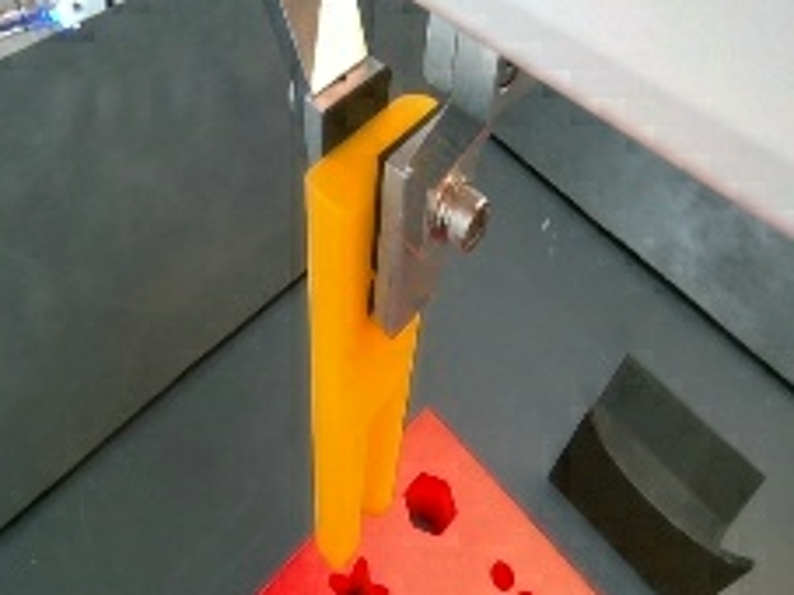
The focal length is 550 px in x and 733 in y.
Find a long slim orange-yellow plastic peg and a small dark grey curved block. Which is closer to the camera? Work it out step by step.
Long slim orange-yellow plastic peg: pixel (355, 369), depth ≈ 15.6 cm
Small dark grey curved block: pixel (659, 474), depth ≈ 44.2 cm
Compare the depths: 15.6 < 44.2
Closer to the camera: long slim orange-yellow plastic peg
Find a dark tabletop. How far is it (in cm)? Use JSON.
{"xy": [75, 320], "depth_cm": 39.8}
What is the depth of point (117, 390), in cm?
42.0
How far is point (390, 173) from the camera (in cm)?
11.7
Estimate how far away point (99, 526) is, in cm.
39.6
